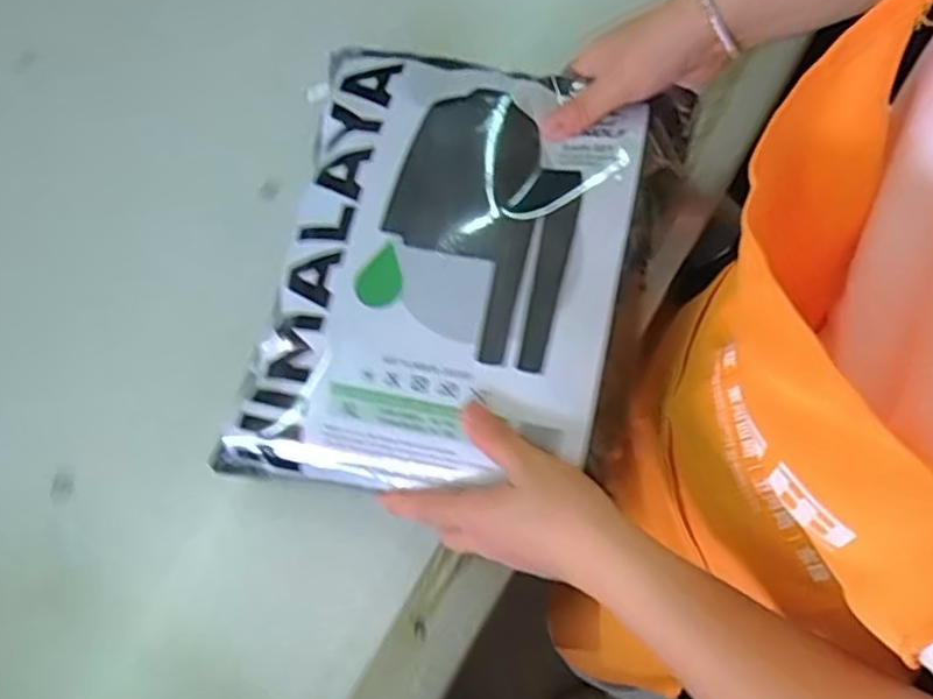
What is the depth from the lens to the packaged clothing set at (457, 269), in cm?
44.0
